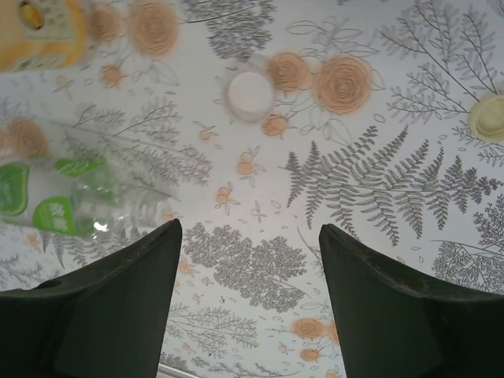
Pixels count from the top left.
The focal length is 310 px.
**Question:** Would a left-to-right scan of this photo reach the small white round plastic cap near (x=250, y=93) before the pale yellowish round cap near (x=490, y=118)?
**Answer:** yes

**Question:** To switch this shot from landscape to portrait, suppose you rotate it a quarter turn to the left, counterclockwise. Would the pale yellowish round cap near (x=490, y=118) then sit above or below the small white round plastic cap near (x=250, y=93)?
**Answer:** above

